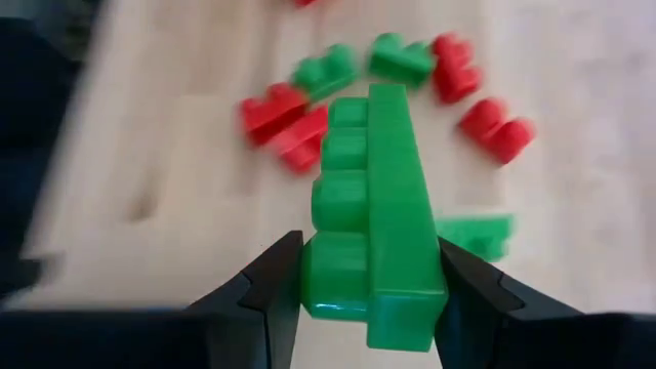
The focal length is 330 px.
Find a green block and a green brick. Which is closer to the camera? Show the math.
Green block: at (374, 283), depth ≈ 8.1 cm
Green brick: at (324, 75), depth ≈ 31.8 cm
Compare the depths: 8.1 < 31.8
Closer to the camera: green block
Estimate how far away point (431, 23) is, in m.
0.377
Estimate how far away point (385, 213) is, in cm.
9.7
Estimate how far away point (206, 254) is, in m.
0.292
